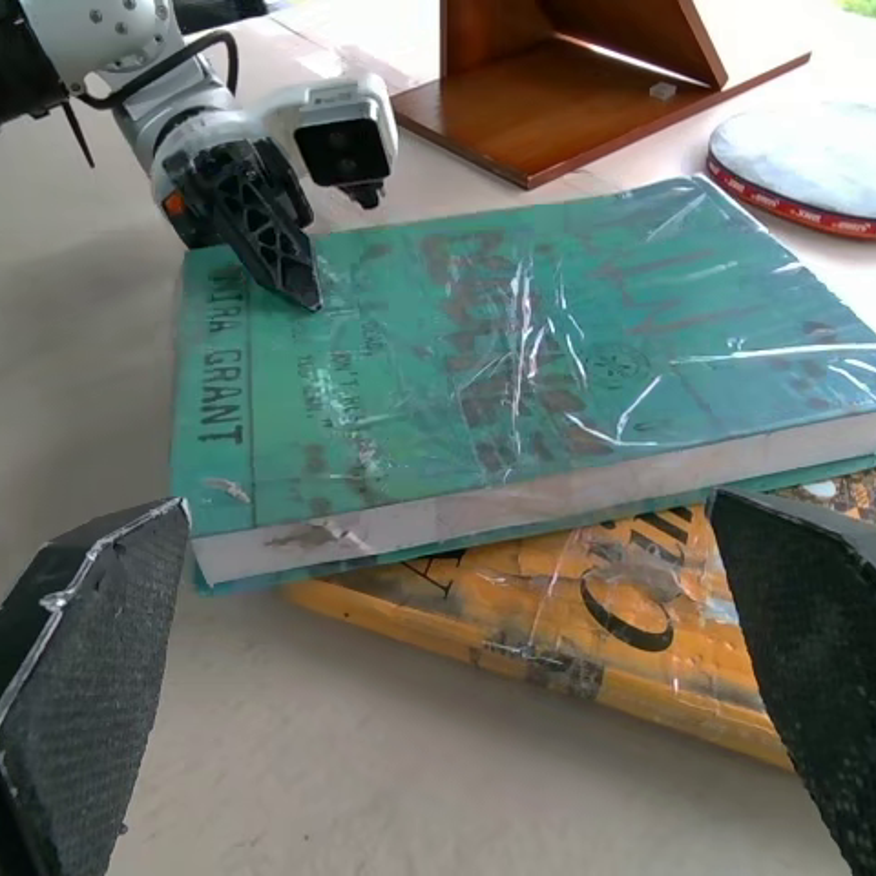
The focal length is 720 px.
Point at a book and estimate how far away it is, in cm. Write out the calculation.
Position in the image: (531, 369)
Opposite edges: (176, 426), (853, 314)
Size in the image = √((853 − 176)² + (426 − 314)²) = 686 px
Real size ≈ 23.8 cm
Distance from the camera = focal length × real size ÷ size in the image = 720 × 23.8 ÷ 686 = 25.0 cm
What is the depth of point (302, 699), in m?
0.21
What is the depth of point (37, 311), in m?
0.38
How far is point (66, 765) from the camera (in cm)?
6.5
